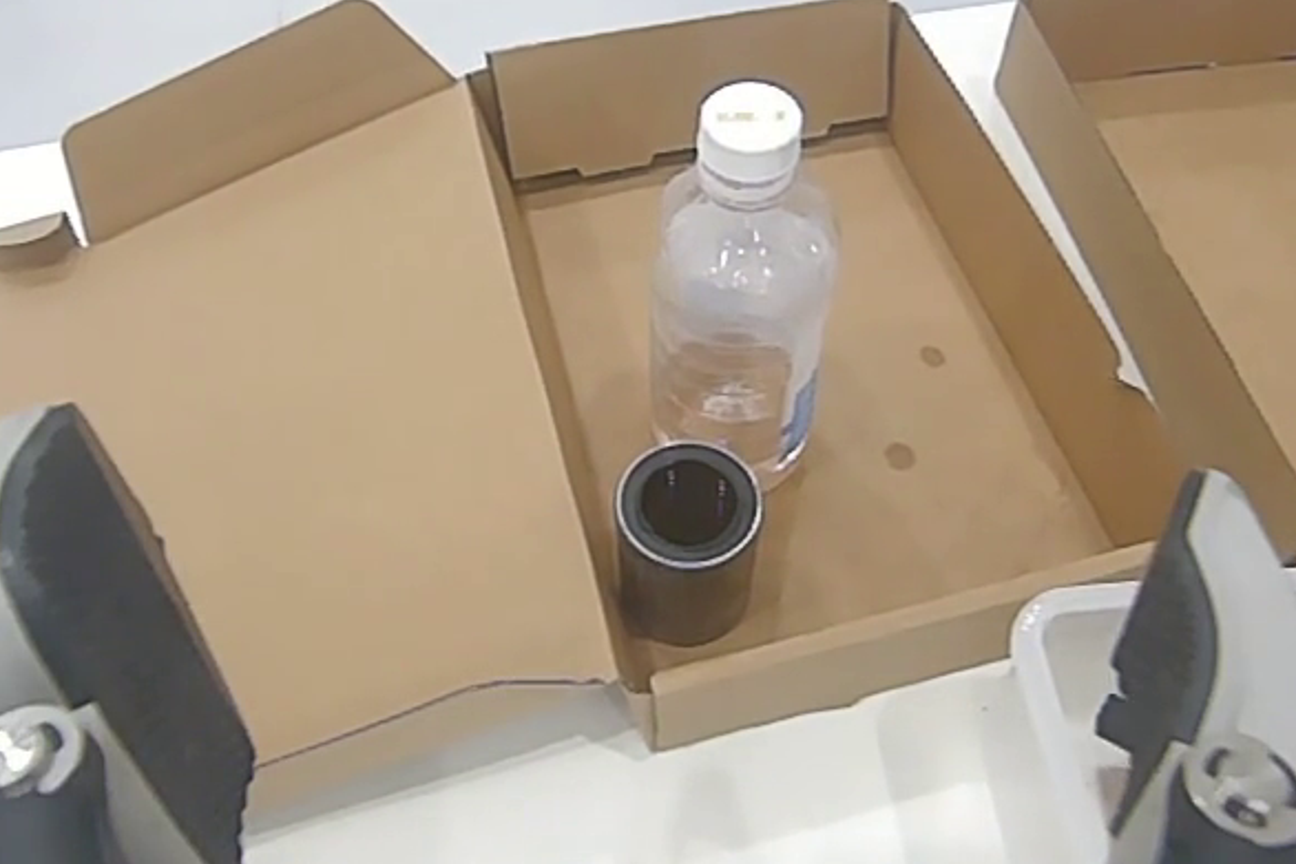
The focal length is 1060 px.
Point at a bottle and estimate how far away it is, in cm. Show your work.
Location: (748, 250)
Endpoints: (653, 267), (830, 293)
Apparent size = sqrt((830 - 653)^2 + (293 - 267)^2) = 179 px
True size ≈ 5.9 cm
Distance from the camera = focal length * true size / apparent size = 1060 * 5.9 / 179 = 34.9 cm
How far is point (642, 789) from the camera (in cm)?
38.3
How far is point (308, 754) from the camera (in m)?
0.306
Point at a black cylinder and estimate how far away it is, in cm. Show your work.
Location: (691, 509)
Endpoints: (618, 544), (755, 544)
Apparent size = 755 - 618 = 137 px
True size ≈ 4.6 cm
Distance from the camera = focal length * true size / apparent size = 1060 * 4.6 / 137 = 35.6 cm
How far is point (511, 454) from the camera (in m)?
0.390
